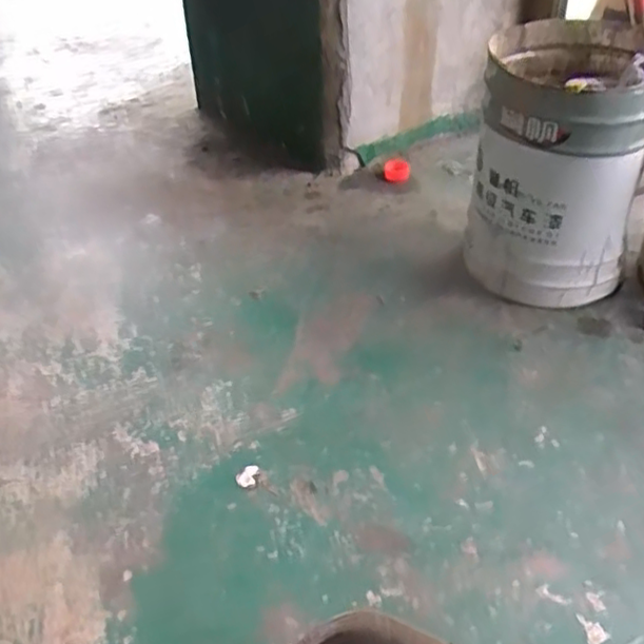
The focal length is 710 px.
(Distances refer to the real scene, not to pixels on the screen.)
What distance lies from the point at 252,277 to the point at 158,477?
0.425 metres

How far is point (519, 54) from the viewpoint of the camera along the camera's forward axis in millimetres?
1058

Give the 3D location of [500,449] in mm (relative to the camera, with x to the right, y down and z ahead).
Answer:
(217, 156, 863)

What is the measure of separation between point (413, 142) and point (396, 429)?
2.493 feet

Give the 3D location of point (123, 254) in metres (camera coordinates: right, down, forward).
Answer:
(-0.350, -0.119, 1.249)

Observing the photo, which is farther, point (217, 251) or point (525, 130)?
point (217, 251)

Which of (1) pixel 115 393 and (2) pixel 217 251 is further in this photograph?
(2) pixel 217 251

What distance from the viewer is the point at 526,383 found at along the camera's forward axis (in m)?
0.954

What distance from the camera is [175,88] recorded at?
173.8 cm

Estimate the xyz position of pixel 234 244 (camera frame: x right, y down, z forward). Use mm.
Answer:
(-160, -142, 1300)

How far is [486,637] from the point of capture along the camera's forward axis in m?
0.686

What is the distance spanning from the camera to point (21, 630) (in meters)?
0.722

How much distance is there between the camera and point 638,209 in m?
1.198

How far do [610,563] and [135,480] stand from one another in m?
0.558

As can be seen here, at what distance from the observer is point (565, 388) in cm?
94.6

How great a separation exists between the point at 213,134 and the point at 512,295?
2.785ft

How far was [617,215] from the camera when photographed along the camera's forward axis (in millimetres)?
985

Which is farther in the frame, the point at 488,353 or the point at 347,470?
the point at 488,353

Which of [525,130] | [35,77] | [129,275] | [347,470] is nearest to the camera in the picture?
[347,470]

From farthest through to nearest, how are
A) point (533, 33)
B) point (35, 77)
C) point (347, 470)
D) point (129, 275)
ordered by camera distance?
1. point (35, 77)
2. point (129, 275)
3. point (533, 33)
4. point (347, 470)

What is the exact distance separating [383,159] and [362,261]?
288 millimetres

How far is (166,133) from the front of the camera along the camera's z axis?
1.631 metres

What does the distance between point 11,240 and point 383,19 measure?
82.5 centimetres
